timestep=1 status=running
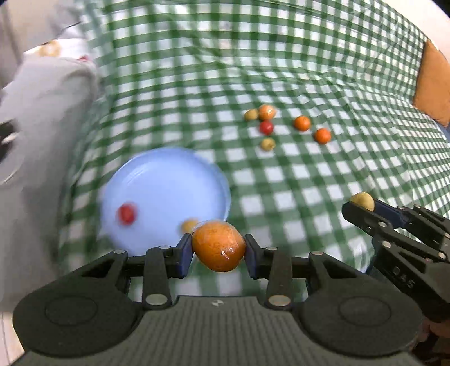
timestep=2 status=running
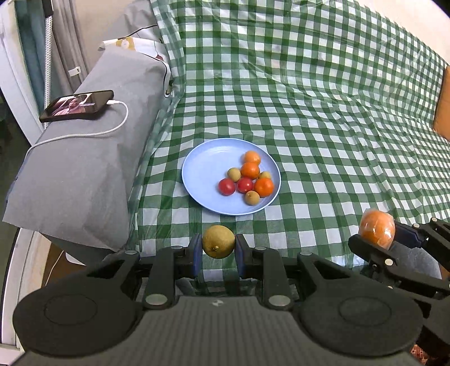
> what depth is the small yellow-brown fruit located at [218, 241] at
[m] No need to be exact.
About 0.13 m
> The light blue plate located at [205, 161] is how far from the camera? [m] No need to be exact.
About 0.44 m
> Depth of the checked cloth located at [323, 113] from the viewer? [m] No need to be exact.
About 0.60 m
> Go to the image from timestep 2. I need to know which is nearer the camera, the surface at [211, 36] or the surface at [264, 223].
The surface at [264, 223]
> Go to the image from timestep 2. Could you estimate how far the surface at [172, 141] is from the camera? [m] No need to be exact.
About 0.49 m
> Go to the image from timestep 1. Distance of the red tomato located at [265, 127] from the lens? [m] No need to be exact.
About 0.42 m
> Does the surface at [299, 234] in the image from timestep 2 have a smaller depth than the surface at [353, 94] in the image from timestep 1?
Yes
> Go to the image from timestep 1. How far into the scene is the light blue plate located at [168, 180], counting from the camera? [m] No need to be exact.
About 0.34 m
